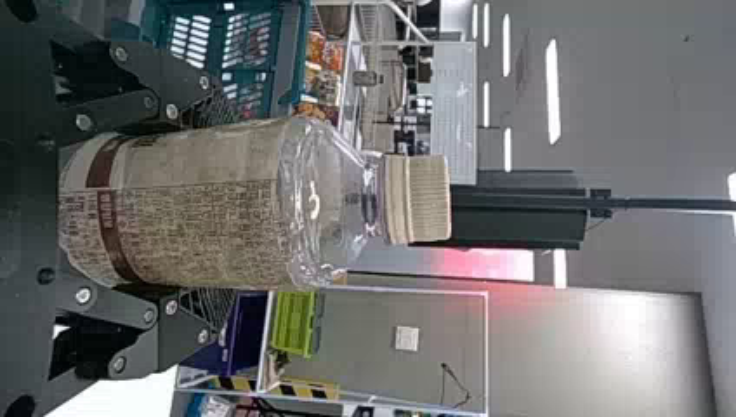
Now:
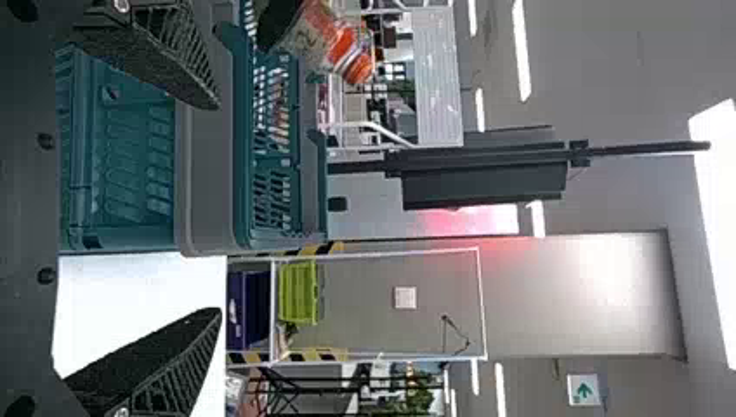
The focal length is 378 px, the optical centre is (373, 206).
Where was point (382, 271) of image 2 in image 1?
[385, 308]
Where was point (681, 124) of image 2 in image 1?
[717, 181]
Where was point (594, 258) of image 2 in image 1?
[615, 316]
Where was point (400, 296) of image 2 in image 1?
[401, 336]
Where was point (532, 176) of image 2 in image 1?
[547, 222]
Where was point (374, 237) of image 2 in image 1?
[380, 270]
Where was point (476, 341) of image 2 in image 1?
[477, 395]
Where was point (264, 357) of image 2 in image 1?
[252, 384]
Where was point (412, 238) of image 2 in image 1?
[421, 276]
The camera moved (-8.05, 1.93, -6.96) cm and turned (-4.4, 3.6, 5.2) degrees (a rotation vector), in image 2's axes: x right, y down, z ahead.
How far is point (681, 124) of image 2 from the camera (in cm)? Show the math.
Same point in image 1: (717, 181)
Lens distortion: small
With the camera's turn undone = (717, 181) rotated by (4.4, -3.6, -5.2) degrees = (675, 125)
Parallax in x = 675 − 681 = -6 px, too small to triangulate
Depth ≈ 208.2 cm
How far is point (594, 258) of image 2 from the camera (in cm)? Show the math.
Same point in image 1: (615, 316)
Lens distortion: small
With the camera's turn undone = (615, 316) rotated by (4.4, -3.6, -5.2) degrees = (586, 262)
Parallax in x = 586 − 594 = -8 px, too small to triangulate
Depth ≈ 220.4 cm
